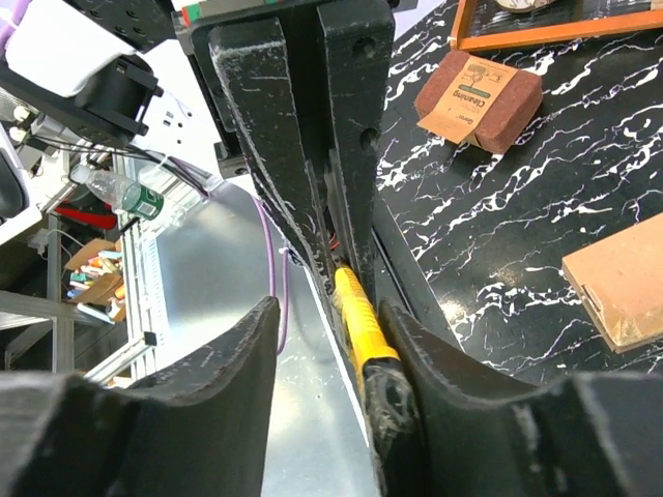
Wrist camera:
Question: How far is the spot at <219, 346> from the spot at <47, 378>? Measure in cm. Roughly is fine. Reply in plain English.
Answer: Between the spot at <219, 346> and the spot at <47, 378>, the distance is 6 cm.

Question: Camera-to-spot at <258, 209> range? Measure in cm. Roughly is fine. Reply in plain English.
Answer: The camera's distance to the spot at <258, 209> comes out to 76 cm.

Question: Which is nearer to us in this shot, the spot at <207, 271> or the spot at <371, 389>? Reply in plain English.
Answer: Comparing how far the spot at <207, 271> and the spot at <371, 389> are from the camera, the nearer is the spot at <371, 389>.

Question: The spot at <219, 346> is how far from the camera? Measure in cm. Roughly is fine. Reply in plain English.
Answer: The z-distance from the camera to the spot at <219, 346> is 10 cm.

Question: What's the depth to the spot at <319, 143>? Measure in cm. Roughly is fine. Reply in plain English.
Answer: Looking through the camera, the spot at <319, 143> is about 17 cm away.

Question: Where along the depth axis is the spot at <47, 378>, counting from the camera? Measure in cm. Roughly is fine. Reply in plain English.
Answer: The camera sees the spot at <47, 378> at a depth of 3 cm.

